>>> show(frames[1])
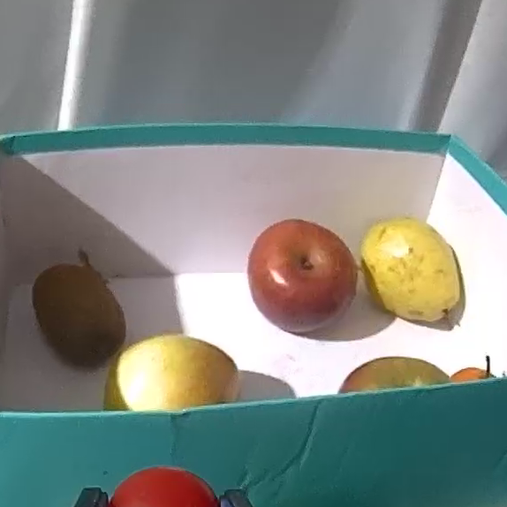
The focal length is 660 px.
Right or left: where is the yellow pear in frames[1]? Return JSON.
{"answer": "left"}

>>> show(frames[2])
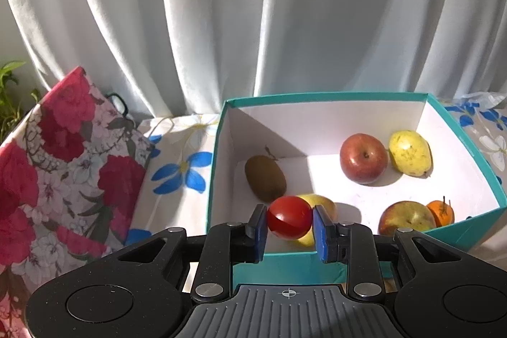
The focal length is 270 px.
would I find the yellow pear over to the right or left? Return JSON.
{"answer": "right"}

